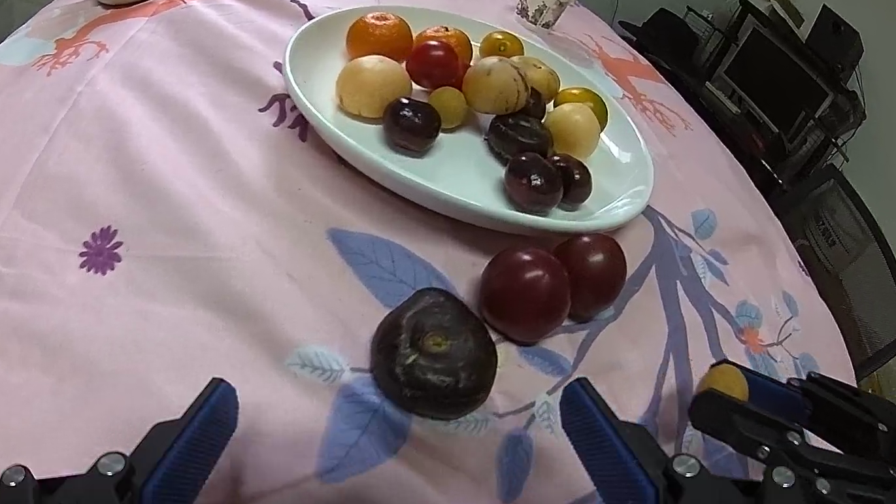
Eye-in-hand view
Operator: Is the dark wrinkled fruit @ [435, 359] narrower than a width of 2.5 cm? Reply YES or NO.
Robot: NO
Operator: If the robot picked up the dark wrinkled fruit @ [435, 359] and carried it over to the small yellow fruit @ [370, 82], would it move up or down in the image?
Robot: up
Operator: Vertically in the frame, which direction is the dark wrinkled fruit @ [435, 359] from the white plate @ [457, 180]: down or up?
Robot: down
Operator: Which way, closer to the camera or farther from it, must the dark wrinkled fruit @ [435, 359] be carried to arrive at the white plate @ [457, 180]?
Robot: farther
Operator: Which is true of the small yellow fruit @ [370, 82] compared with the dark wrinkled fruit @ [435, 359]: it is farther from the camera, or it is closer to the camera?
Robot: farther
